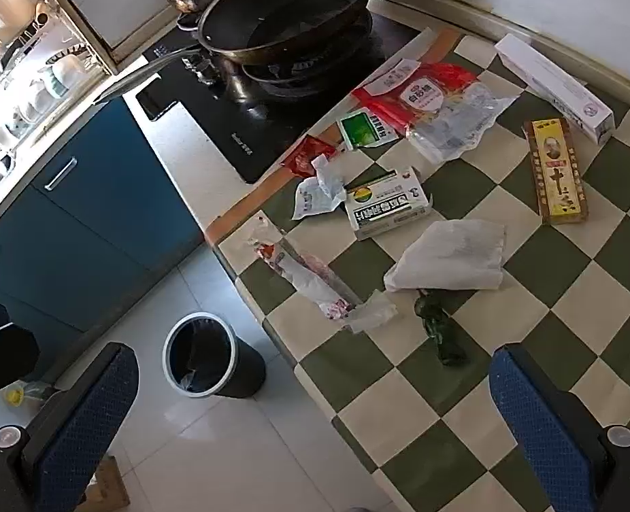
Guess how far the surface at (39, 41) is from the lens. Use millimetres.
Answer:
The depth is 939 millimetres.
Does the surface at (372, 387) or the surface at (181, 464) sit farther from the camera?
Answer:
The surface at (181, 464) is further away.
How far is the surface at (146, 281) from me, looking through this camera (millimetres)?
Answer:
1597 millimetres.
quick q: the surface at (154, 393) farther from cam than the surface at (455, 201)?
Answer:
yes
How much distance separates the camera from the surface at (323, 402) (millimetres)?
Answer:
Looks like 442 millimetres.
